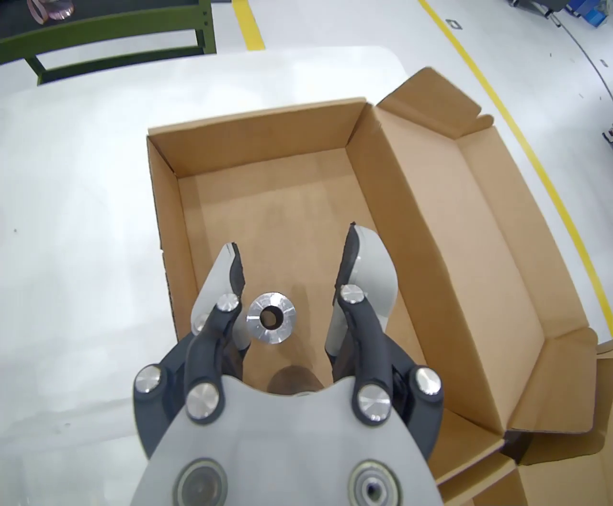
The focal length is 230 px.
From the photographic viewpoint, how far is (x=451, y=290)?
180 millimetres

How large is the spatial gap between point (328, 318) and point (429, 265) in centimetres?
10.6

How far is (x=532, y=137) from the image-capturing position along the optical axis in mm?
1216

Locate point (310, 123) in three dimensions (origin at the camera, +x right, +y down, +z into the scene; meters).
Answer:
(0.013, -0.119, 0.229)

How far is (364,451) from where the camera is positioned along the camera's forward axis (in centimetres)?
4.8

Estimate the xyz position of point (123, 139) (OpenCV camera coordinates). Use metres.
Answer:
(-0.200, -0.117, 0.258)

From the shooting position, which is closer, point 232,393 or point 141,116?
point 232,393

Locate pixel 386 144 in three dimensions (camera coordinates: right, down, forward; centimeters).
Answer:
(8.5, -9.2, 21.4)

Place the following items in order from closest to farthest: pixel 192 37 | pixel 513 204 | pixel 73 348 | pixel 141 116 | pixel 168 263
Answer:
pixel 168 263 → pixel 73 348 → pixel 141 116 → pixel 513 204 → pixel 192 37

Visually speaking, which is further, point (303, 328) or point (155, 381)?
point (303, 328)

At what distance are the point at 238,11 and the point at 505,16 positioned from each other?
2.278m

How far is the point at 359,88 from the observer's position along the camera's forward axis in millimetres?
313

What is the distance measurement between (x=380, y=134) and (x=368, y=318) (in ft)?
0.653

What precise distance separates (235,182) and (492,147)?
1.187ft

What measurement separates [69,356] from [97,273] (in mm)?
78

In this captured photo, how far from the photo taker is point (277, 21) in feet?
3.972

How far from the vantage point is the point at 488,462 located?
15.0 centimetres

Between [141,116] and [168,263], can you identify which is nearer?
[168,263]

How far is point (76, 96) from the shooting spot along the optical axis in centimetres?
26.5

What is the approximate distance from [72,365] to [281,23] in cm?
167.2

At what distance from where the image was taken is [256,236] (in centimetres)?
24.0

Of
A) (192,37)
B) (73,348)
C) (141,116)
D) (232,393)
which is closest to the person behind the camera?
(232,393)

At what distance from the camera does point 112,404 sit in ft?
0.614
